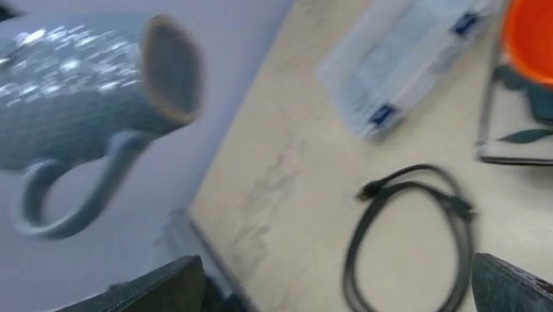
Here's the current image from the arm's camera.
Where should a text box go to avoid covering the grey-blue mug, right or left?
Right.
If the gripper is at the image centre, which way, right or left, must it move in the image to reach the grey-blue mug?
Left.
